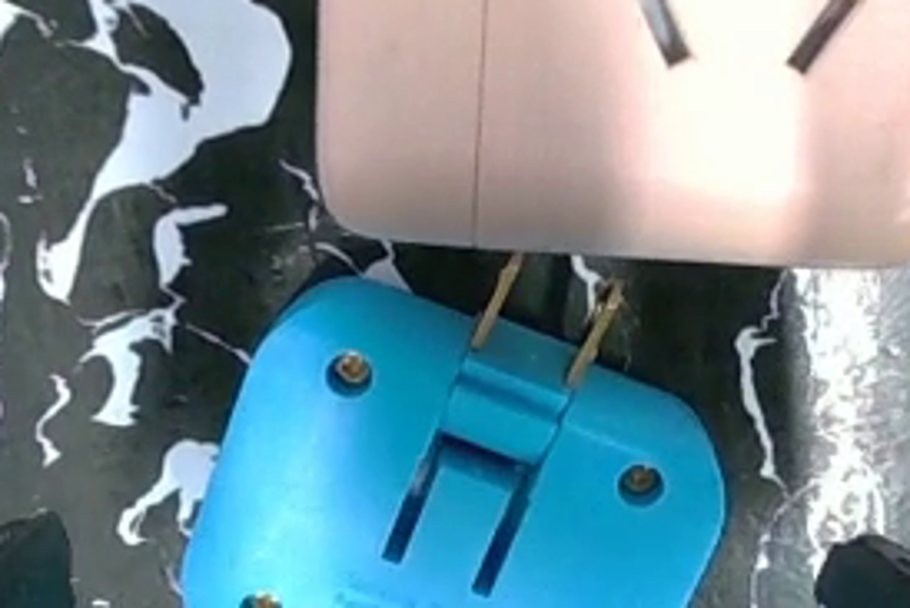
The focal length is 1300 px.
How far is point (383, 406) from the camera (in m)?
0.165
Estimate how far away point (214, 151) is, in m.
0.172
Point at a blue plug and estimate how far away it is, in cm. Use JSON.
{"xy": [456, 526], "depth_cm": 16.9}
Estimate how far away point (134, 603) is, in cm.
19.3
